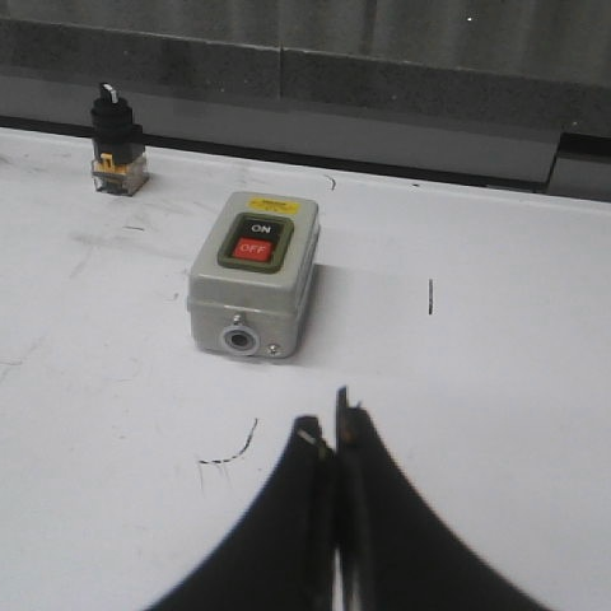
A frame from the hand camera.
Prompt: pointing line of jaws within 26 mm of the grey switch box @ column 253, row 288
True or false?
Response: false

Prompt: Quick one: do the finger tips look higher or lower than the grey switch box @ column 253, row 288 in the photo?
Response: lower

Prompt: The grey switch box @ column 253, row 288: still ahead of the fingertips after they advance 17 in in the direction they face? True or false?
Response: false

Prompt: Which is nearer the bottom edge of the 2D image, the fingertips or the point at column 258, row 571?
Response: the point at column 258, row 571

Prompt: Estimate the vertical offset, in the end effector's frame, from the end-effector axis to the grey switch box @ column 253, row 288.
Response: down: 37 mm

